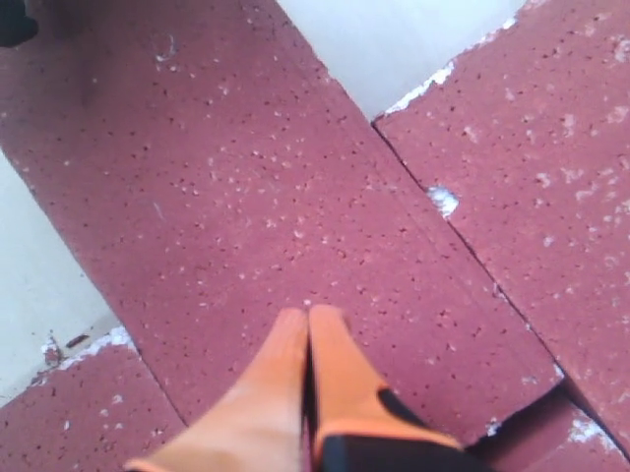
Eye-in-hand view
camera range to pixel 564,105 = 171 mm
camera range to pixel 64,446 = 185 mm
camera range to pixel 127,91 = 188 mm
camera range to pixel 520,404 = 167 mm
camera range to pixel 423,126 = 176 mm
